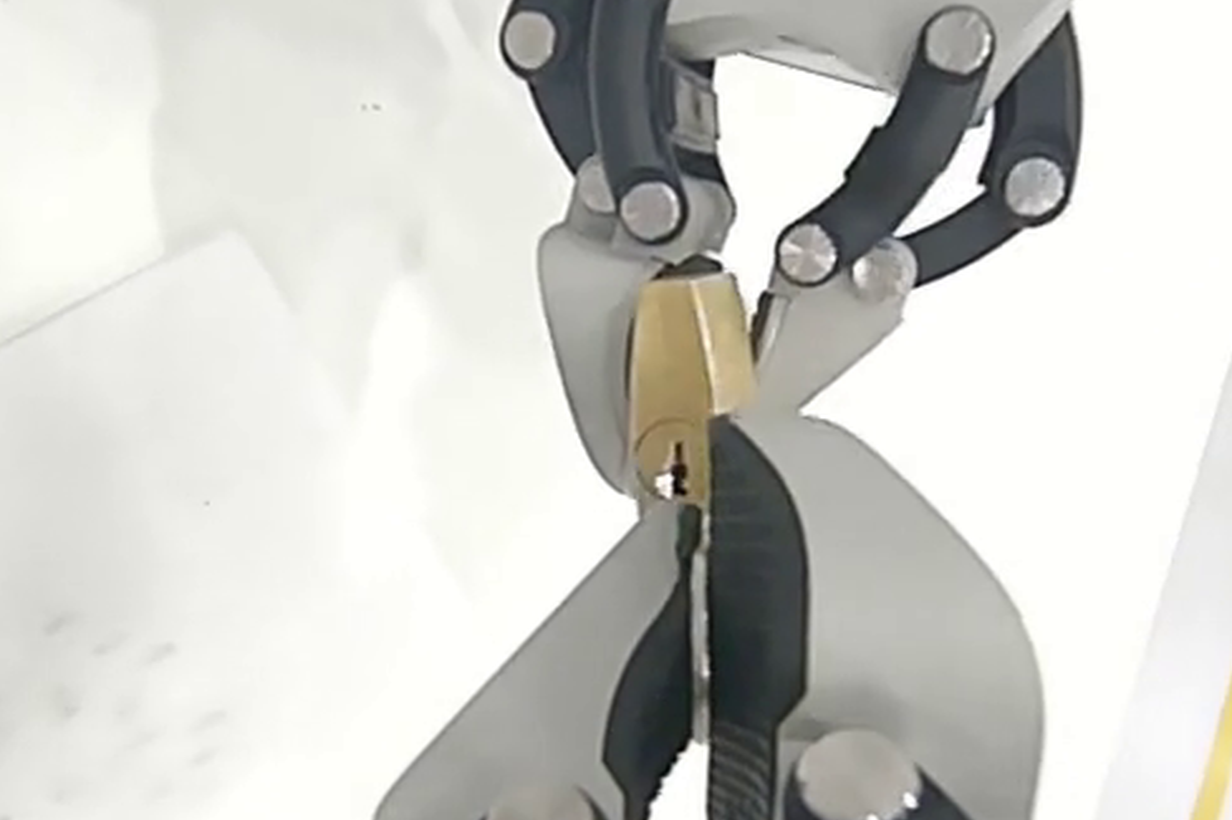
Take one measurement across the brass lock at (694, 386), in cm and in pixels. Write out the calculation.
Actual size ≈ 2.0 cm
Edges: (627, 386), (753, 386)
Size in the image = 753 - 627 = 126 px
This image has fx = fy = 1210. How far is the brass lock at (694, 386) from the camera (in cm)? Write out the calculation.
Depth = focal length * actual size / size in the image = 1210 * 2.0 / 126 = 19.2 cm
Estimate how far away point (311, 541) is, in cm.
31.1
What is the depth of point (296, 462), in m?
0.306
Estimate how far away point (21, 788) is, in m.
0.276
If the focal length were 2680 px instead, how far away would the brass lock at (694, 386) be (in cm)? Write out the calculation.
Depth = focal length * actual size / size in the image = 2680 * 2.0 / 126 = 42.5 cm
